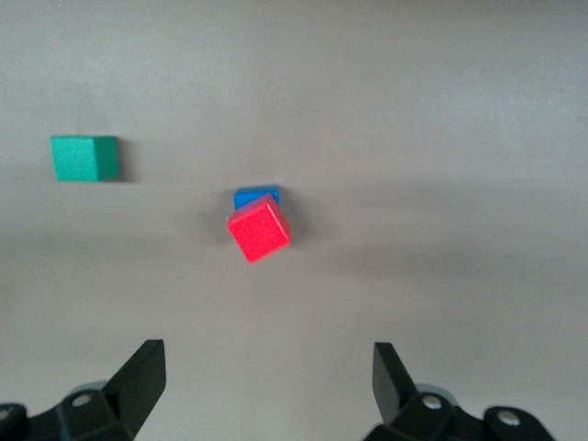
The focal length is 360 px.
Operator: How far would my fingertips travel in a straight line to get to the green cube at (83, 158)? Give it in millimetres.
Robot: About 340 millimetres.
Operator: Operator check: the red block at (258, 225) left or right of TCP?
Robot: Left.
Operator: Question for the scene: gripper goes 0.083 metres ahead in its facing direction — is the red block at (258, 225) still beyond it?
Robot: Yes.
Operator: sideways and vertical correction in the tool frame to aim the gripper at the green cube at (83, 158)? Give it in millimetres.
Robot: Left by 220 millimetres, then up by 103 millimetres.
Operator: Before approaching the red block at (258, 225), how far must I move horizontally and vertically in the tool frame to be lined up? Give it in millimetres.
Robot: Left by 25 millimetres, then up by 33 millimetres.
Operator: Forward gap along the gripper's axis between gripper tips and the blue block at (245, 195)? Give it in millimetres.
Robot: About 247 millimetres.
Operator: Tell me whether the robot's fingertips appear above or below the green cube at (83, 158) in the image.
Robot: Below.
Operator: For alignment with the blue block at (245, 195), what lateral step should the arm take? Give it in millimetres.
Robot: Left by 44 millimetres.
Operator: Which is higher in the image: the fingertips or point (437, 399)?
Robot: The fingertips.
